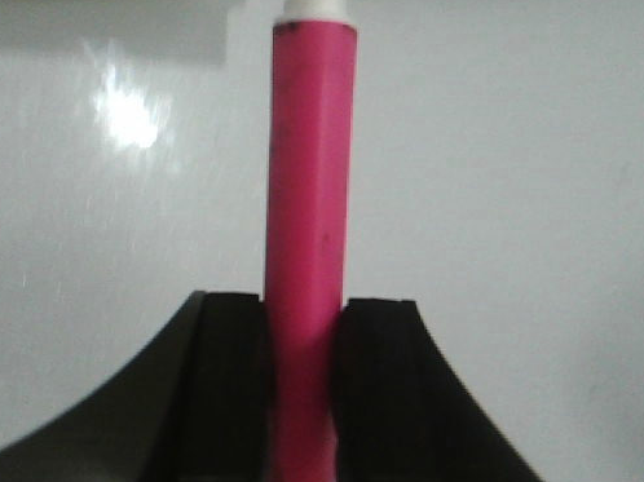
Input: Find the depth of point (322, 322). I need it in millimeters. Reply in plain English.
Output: Point (322, 322) appears at a camera distance of 109 mm.
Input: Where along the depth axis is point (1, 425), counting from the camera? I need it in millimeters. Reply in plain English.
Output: The estimated depth of point (1, 425) from the camera is 242 mm.
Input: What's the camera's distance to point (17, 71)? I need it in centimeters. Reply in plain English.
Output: In this image, the depth of point (17, 71) is roughly 27.4 cm.
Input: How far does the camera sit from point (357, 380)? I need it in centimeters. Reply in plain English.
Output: The distance between the lens and point (357, 380) is 9.2 cm.
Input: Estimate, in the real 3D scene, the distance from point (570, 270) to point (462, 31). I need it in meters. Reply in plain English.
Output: Point (570, 270) and point (462, 31) sit about 0.126 m from each other.
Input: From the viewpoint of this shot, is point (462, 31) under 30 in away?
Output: Yes.
